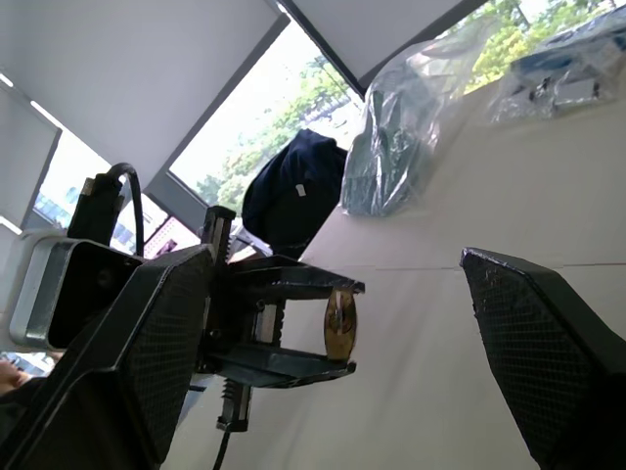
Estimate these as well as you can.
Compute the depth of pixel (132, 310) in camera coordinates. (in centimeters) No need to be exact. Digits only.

6

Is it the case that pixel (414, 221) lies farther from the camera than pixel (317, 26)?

No.

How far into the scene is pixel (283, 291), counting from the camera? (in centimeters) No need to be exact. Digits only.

16

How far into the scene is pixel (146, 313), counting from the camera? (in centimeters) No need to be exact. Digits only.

6

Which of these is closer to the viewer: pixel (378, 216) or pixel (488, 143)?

pixel (488, 143)

